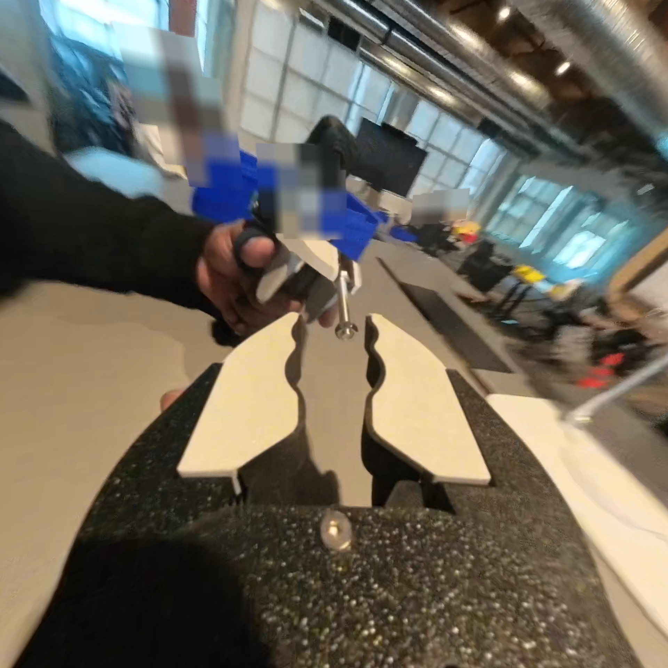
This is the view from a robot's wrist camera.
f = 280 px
<question>How far back is the surface at (612, 299) relative to the bolt located at (344, 305), as seen by the camera?</question>
<answer>0.194 meters</answer>
<question>How far back is the surface at (485, 26) relative to the surface at (626, 644), as seen by the camera?</question>
<answer>3.646 meters</answer>
<question>How far back is the surface at (392, 199) relative to the nut located at (346, 331), as seen by the camera?</question>
<answer>4.816 meters</answer>
<question>How far back is the surface at (445, 261) relative to the surface at (489, 255), as seen by the camera?</question>
<answer>0.956 meters</answer>
<question>what depth is the surface at (265, 461) at</question>
<answer>0.066 meters</answer>
<question>How distant is the nut located at (346, 331) from the bolt located at (344, 305)?</question>
<answer>0.016 meters</answer>
